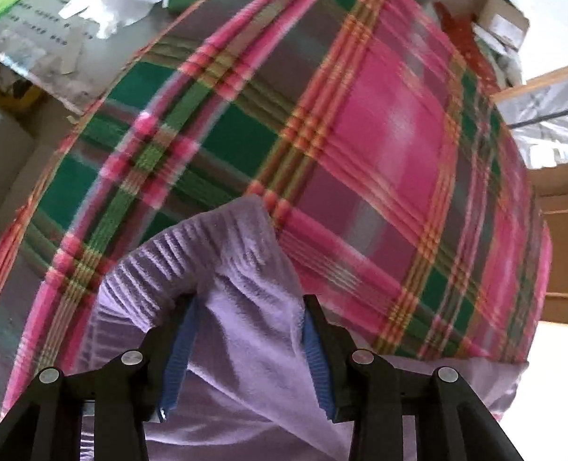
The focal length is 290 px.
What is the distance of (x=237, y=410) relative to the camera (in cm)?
14.5

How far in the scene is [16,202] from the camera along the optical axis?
583mm

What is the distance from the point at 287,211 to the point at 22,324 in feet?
0.580

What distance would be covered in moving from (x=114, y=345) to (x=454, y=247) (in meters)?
0.291

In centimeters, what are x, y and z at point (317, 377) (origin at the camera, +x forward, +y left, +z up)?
(8.4, -1.2, -4.7)

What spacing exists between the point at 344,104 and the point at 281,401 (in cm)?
20.1

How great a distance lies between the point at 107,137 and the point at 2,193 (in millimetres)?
821

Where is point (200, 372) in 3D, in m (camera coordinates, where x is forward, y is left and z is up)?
(0.128, 0.040, -0.071)

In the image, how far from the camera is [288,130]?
179mm

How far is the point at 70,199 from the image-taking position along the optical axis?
126 millimetres

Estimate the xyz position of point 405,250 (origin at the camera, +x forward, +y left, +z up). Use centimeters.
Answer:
(22.1, -9.8, -1.6)

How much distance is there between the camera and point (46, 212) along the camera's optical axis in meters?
0.123

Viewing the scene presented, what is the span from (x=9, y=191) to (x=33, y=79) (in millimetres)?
656

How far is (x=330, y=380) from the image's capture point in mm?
73

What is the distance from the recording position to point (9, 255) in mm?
120

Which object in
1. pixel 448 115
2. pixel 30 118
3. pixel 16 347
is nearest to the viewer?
pixel 16 347

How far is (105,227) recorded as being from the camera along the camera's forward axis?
13.1 centimetres

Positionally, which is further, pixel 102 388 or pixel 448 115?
pixel 448 115

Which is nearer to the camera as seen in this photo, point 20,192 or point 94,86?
point 94,86

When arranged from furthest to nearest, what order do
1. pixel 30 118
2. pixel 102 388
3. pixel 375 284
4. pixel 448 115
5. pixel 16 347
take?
pixel 30 118, pixel 448 115, pixel 375 284, pixel 16 347, pixel 102 388

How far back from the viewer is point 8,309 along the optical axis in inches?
4.23

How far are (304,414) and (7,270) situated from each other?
20.0 centimetres

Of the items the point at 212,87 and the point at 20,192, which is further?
the point at 20,192
